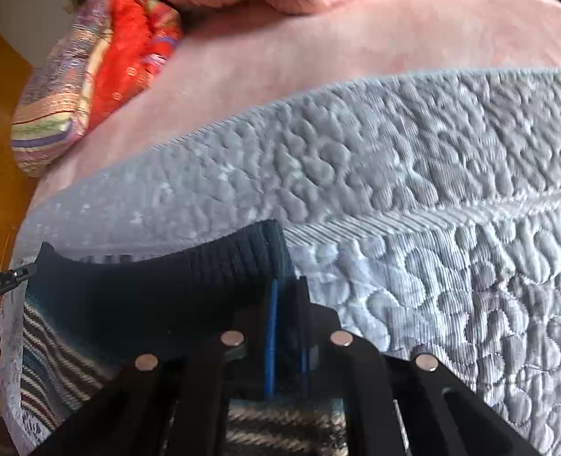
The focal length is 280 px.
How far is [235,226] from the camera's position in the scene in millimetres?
222

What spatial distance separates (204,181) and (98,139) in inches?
16.90

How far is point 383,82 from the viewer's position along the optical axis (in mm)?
217

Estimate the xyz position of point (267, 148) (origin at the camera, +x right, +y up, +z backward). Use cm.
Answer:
(-1.2, 7.1, -24.1)

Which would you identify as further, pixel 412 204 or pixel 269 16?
pixel 269 16

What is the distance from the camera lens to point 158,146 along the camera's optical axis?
0.34m

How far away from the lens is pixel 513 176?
137 millimetres

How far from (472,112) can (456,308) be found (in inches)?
6.06

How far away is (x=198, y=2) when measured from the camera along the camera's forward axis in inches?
16.59

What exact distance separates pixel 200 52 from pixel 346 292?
1.654ft

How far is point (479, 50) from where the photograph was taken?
0.609 feet

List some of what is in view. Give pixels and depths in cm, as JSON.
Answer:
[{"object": "sweater", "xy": [159, 283], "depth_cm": 21.0}, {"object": "multicoloured striped cushion", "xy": [74, 94], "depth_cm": 40.0}]

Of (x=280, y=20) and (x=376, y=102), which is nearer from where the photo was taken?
(x=376, y=102)

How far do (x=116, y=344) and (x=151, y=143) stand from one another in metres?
0.28

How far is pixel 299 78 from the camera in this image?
269 millimetres

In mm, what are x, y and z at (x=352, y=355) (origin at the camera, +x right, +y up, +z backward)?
(21, -38, -73)

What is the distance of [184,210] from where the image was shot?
0.853 feet

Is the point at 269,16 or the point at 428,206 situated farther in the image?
the point at 269,16
